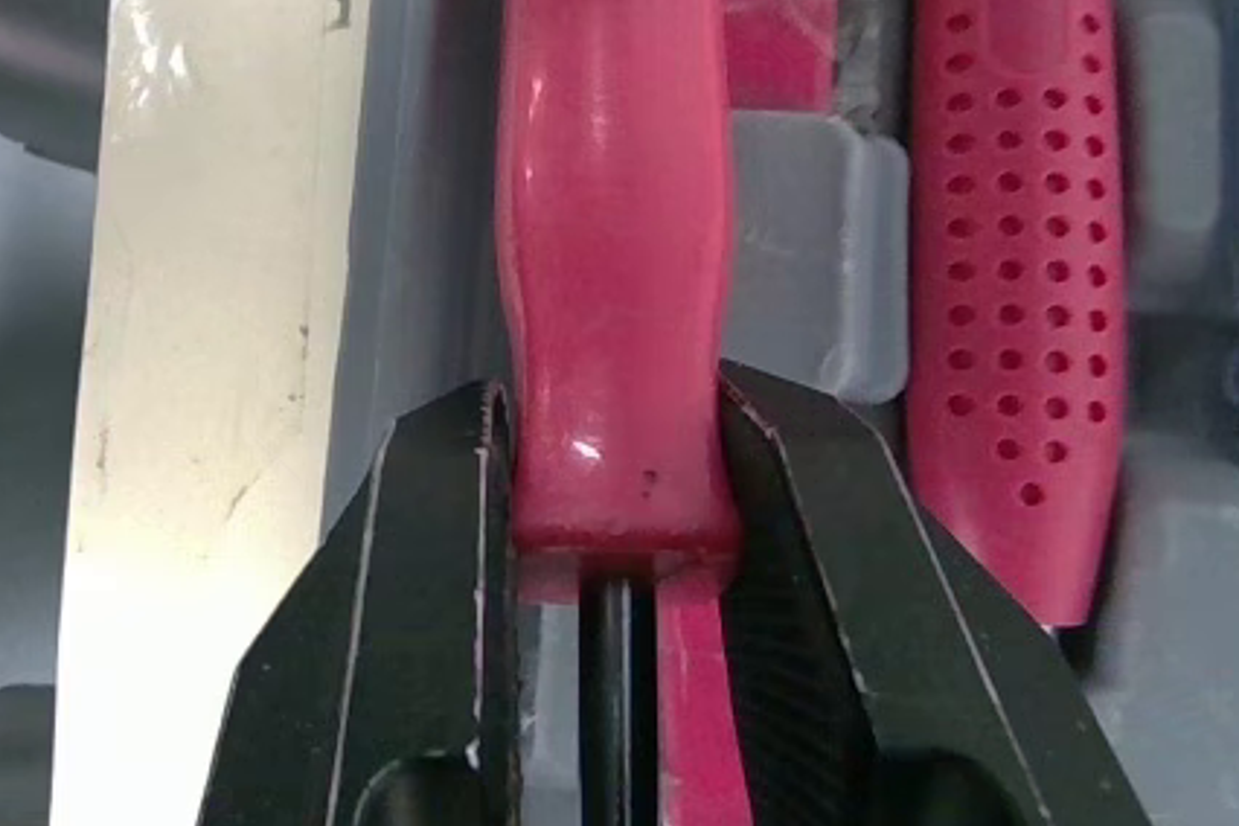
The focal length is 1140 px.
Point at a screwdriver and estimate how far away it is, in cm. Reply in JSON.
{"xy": [615, 175], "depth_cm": 8.9}
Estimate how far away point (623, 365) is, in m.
0.08
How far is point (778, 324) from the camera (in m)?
0.12
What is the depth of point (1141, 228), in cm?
12.6
